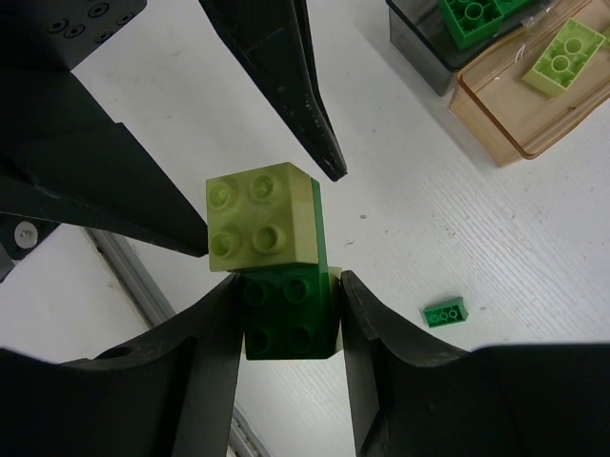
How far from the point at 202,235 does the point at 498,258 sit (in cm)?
27.0

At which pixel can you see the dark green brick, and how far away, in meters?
(286, 318), 0.130 meters

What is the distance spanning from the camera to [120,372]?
48 millimetres

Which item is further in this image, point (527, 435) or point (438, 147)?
point (438, 147)

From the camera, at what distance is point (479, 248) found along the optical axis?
0.32m

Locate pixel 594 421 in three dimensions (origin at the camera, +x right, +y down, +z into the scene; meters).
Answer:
(0.023, 0.015, 0.030)

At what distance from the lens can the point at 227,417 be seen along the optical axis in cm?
10.2

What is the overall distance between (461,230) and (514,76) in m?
0.14

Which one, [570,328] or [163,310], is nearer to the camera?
[570,328]

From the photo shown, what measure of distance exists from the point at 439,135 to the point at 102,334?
1.280 feet

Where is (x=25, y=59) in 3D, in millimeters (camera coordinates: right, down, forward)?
(-80, -49, 106)

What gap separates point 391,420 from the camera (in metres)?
0.06

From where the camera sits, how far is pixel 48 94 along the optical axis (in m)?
0.11

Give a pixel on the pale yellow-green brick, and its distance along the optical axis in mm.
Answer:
(259, 221), 118 mm

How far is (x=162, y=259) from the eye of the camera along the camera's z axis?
381 mm

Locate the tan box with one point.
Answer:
(506, 125)

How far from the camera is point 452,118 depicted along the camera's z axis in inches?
12.87

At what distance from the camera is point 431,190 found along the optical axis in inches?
13.00

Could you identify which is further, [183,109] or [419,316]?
[183,109]

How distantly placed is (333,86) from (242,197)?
26.2cm

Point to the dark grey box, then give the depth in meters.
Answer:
(419, 53), 0.294 meters
